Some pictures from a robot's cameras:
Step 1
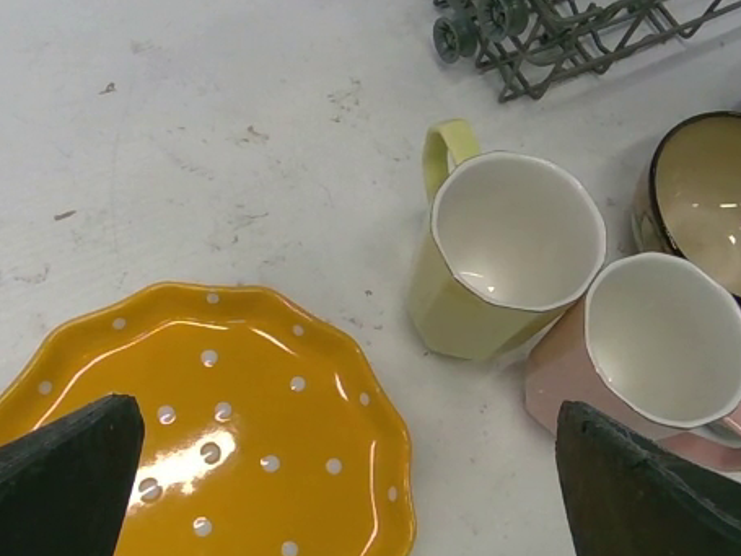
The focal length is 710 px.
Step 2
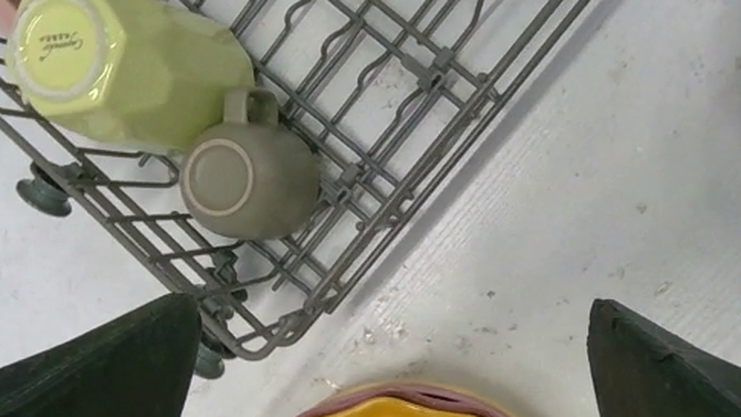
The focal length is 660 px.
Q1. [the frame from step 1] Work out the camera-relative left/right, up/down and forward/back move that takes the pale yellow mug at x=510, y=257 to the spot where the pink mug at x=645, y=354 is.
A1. right 67 millimeters, then down 49 millimeters, then back 0 millimeters

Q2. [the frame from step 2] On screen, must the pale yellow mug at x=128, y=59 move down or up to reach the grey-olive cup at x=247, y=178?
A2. down

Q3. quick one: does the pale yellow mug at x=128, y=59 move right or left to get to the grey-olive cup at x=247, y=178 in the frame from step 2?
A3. right

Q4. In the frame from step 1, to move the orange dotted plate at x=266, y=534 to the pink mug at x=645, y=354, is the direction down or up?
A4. up

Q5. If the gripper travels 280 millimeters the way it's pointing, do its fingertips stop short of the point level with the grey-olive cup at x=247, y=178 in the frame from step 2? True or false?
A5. false

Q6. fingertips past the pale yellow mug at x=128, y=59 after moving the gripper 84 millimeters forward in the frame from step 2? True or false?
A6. false

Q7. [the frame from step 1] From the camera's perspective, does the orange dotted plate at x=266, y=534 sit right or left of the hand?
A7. left

